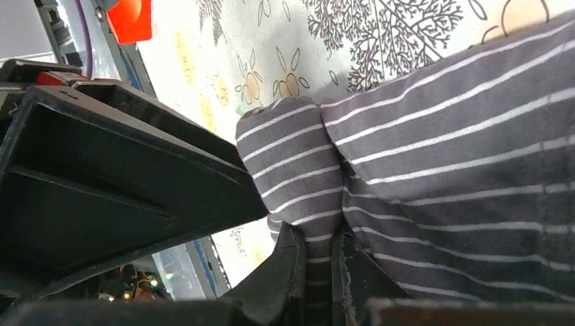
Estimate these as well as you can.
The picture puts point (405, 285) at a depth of 10.8 cm.
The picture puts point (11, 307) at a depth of 13.3 cm.
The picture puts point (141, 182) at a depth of 13.8 cm.
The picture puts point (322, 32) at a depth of 13.5 cm.
